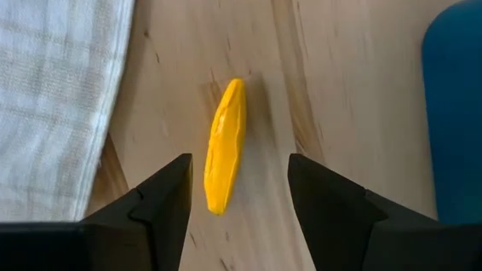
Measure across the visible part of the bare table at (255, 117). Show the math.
True size: about 15.8 cm
Edge pixels: (112, 117), (425, 117)
Size in pixels = 425 - 112 = 313 px
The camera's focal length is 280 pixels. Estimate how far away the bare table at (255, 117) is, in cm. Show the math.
Depth = focal length * true size / size in pixels = 280 * 15.8 / 313 = 14.1 cm
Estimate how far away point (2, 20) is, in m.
0.12
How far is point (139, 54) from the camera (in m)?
0.13
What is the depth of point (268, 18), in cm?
12.6
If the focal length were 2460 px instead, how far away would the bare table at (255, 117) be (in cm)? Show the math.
Depth = focal length * true size / size in pixels = 2460 * 15.8 / 313 = 124.2 cm
